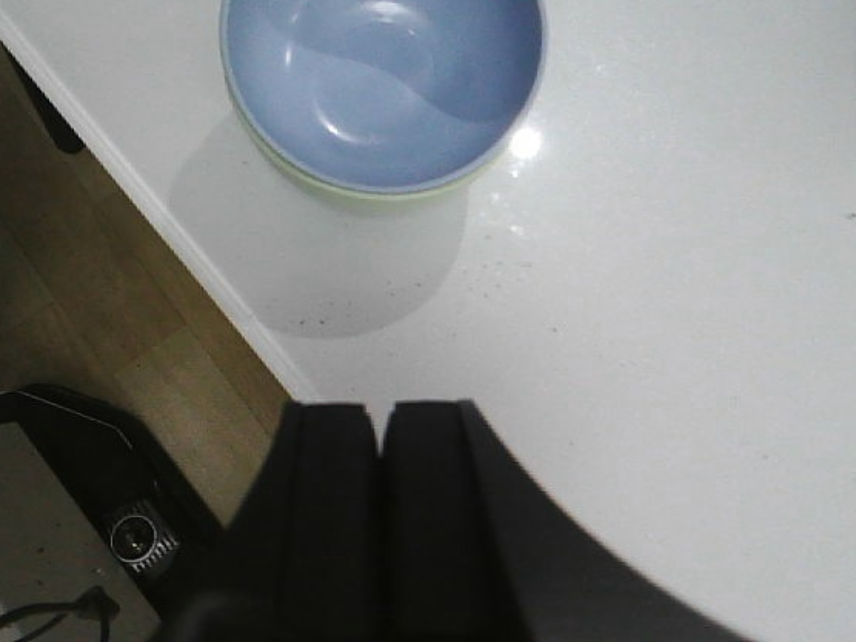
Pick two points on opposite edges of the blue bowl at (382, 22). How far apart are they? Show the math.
Real size ≈ 13.2 cm
Edges: (222, 49), (541, 49)
Apparent size = 541 - 222 = 319 px
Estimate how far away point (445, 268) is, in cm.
35.7
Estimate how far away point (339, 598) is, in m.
0.074
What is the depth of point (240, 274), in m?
0.350
